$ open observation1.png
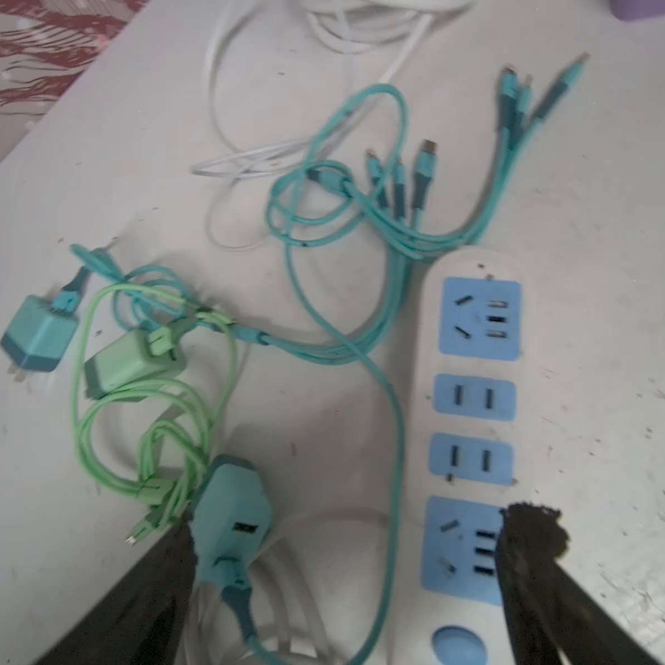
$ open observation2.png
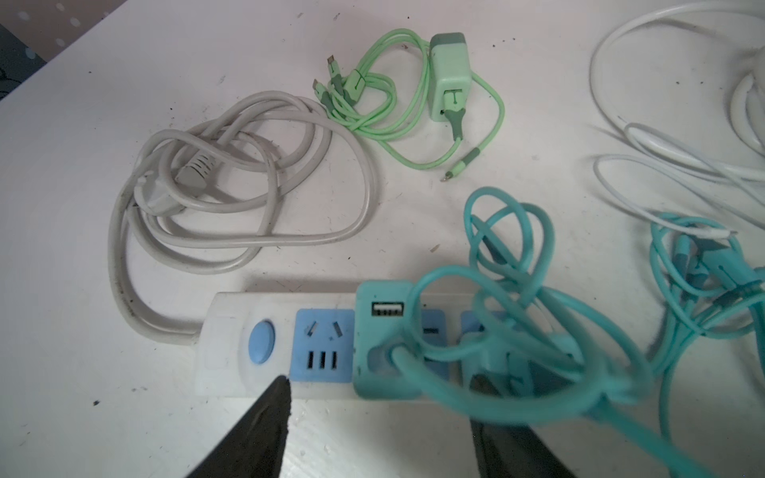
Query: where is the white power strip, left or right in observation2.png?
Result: Left.
